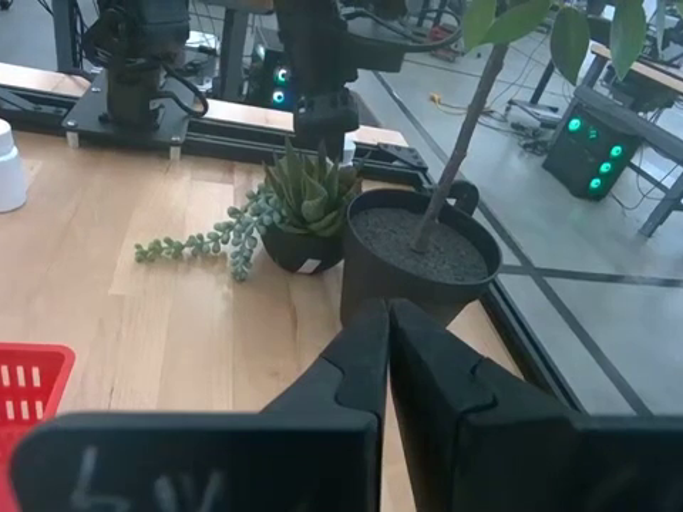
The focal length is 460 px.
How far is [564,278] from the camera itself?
7.649 feet

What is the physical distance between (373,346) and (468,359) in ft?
0.05

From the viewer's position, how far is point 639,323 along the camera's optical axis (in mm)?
2166

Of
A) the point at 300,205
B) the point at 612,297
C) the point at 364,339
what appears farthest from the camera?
the point at 612,297

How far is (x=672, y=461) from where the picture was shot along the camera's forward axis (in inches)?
1.35

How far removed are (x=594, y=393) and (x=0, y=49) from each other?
333.0cm

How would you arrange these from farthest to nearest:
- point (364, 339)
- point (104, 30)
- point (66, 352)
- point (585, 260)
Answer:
point (585, 260) → point (104, 30) → point (66, 352) → point (364, 339)

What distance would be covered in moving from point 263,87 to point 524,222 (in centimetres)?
170.3

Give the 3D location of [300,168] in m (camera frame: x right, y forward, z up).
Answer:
(-0.032, 0.371, 0.070)

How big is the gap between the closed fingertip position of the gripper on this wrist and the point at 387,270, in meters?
0.20

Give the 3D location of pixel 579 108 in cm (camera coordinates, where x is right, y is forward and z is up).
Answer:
(174.7, 336.6, 107.9)

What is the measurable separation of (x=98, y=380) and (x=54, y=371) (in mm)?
53

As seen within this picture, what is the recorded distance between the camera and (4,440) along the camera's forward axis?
249 millimetres

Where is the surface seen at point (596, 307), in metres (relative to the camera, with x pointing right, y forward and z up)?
(1.215, 2.189, -0.247)

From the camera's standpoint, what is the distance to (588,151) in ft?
10.69

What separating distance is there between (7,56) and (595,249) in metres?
3.41

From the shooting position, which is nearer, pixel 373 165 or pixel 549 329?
pixel 373 165

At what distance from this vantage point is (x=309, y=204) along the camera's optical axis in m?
0.36

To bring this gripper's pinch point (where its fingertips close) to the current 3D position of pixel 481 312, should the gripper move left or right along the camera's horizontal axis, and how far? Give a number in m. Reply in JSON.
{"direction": "right", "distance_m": 0.126}

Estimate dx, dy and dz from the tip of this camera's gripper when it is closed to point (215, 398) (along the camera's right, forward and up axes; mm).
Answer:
(-93, 195, -76)

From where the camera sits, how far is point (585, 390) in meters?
1.71

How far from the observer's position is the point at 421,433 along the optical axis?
0.266 ft

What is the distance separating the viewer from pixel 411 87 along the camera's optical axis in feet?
14.24

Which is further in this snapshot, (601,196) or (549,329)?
(601,196)

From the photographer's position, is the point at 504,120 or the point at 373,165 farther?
the point at 504,120

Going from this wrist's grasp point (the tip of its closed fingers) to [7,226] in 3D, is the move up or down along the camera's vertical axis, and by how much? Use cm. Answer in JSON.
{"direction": "up", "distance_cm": 4.3}

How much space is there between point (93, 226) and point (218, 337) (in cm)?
16.8
